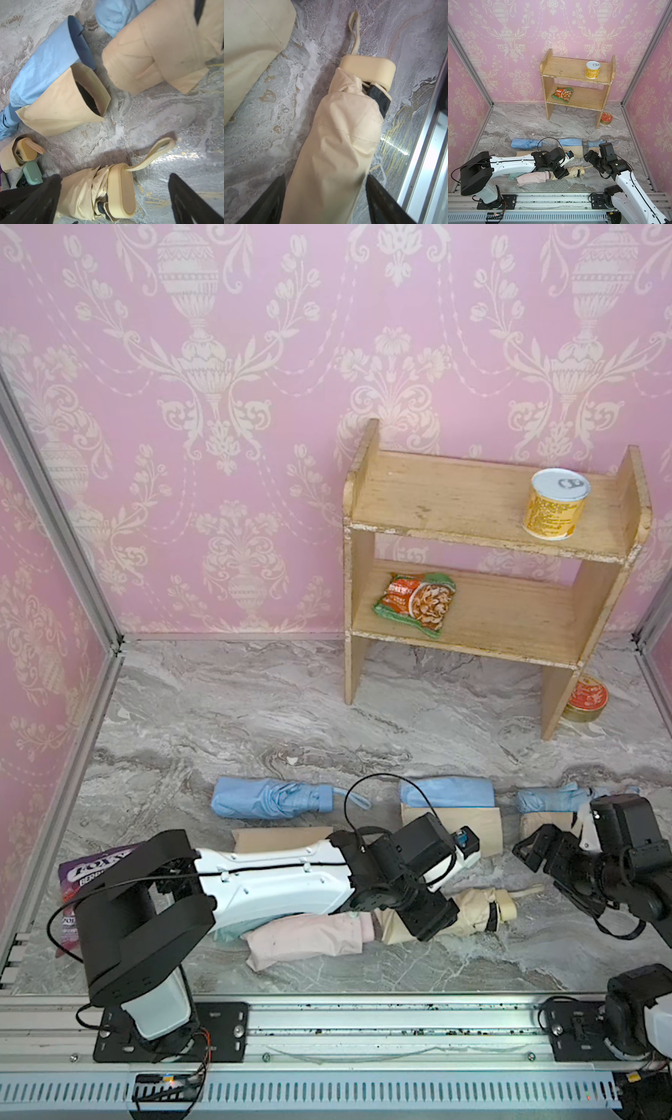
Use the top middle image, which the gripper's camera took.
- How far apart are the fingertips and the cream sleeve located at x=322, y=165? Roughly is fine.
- ~1 centimeter
